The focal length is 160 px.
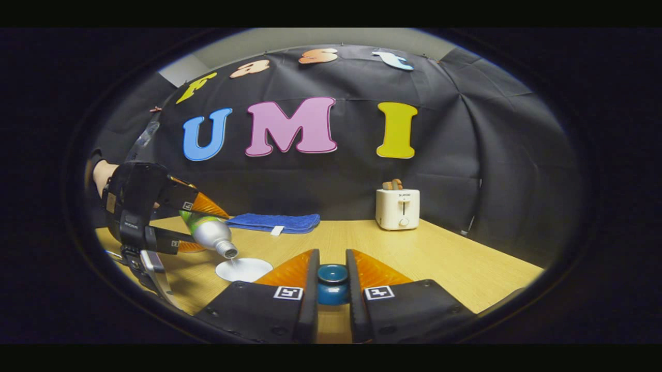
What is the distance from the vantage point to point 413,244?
1.119ft

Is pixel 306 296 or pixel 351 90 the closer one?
pixel 306 296

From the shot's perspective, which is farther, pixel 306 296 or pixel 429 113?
pixel 429 113

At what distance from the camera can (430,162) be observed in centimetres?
53.6

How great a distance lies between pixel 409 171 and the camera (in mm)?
584

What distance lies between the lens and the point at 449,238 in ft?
1.078

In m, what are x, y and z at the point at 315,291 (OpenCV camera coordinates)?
(-0.009, 0.062, 0.076)

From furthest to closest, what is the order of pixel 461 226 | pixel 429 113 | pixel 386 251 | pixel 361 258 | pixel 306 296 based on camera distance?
1. pixel 461 226
2. pixel 429 113
3. pixel 386 251
4. pixel 361 258
5. pixel 306 296

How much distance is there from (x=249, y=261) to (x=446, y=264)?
1.153 feet

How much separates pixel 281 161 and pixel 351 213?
373 millimetres

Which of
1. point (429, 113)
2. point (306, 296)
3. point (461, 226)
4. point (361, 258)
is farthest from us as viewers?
point (461, 226)

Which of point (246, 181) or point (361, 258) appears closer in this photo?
point (361, 258)

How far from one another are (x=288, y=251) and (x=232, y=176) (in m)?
0.483

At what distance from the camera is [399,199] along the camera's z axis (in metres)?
0.429

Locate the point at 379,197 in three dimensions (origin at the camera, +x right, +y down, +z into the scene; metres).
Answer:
(0.171, -0.006, 0.538)

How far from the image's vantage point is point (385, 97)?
1.567 feet

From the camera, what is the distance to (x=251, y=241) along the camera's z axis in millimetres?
379

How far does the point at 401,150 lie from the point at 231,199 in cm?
77.5

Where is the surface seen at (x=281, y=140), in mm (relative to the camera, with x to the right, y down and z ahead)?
(-194, -252, 542)

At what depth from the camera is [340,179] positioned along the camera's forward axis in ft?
1.974

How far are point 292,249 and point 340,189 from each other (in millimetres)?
343

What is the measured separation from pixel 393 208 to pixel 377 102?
1.570 ft

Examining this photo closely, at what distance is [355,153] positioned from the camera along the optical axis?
56.9 centimetres
